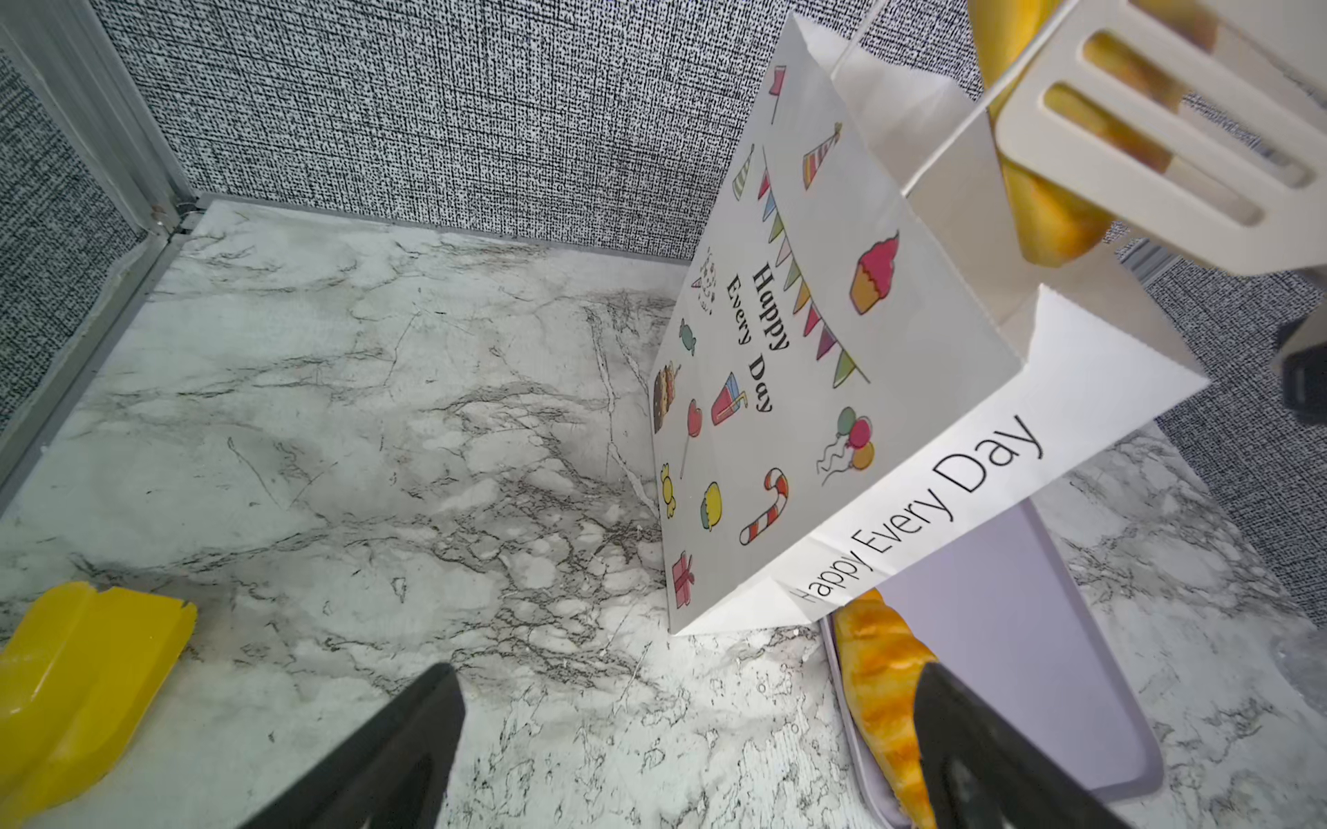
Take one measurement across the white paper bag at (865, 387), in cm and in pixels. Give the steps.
True span ~ 22.2 cm
Endpoints: (729, 169), (957, 535)
Apparent span = sqrt((957 - 729)**2 + (535 - 169)**2) = 431 px
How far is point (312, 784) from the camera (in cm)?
6.4
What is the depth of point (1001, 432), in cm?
16.6
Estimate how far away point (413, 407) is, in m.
0.362
